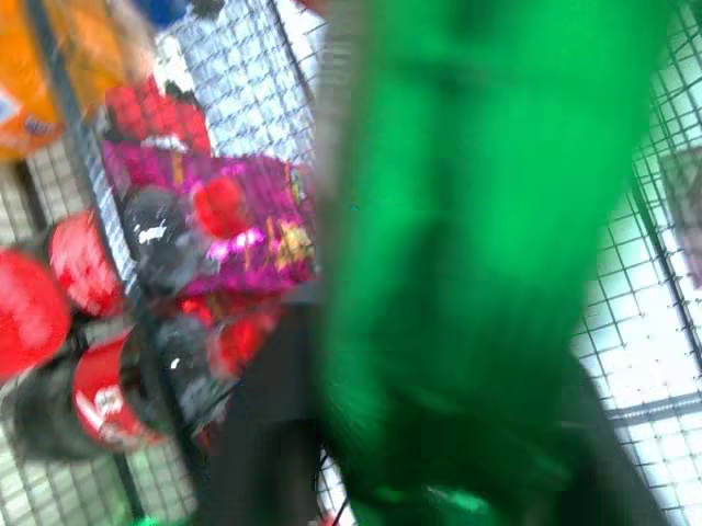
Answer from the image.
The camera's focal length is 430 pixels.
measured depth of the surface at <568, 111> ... 1.8in
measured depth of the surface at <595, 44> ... 1.7in
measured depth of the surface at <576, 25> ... 1.7in
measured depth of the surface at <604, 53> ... 1.7in
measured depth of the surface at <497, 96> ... 1.8in
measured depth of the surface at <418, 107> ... 2.0in
